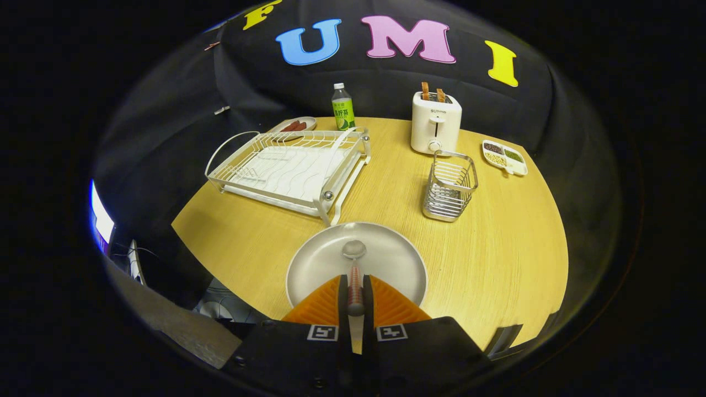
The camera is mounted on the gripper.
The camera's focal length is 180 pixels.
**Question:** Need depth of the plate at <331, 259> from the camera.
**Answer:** Roughly 0.269m from the viewpoint.

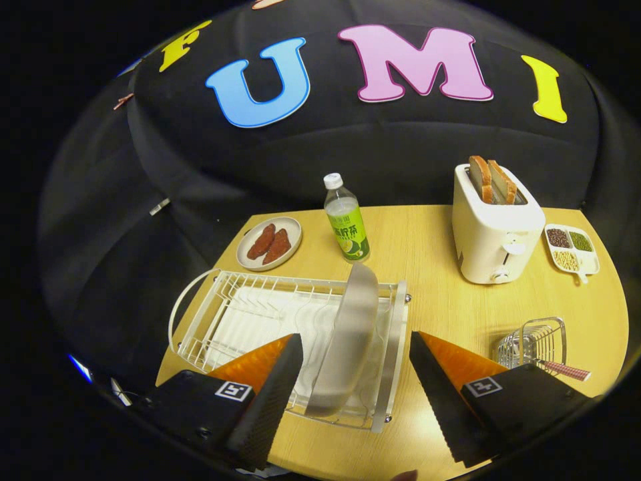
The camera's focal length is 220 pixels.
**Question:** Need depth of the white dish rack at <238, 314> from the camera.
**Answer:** Roughly 0.432m from the viewpoint.

